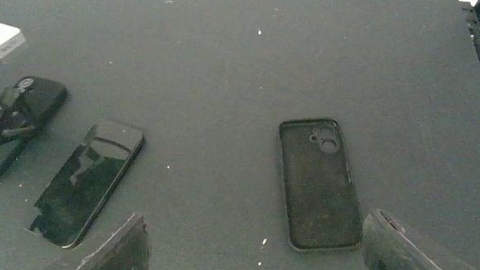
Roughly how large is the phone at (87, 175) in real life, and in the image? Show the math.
Actual span ≈ 14.8 cm
Opposite edges: (46, 239), (122, 124)
Span in pixels = sqrt((122 - 46)^2 + (239 - 124)^2) = 138 px
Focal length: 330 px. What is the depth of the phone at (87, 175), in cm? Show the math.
Depth = focal length * actual span / span in pixels = 330 * 14.8 / 138 = 35.4 cm
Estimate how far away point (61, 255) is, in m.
0.32
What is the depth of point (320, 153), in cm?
37.0
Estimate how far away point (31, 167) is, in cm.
38.3
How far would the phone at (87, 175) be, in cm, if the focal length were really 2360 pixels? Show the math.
Depth = focal length * actual span / span in pixels = 2360 * 14.8 / 138 = 253.1 cm
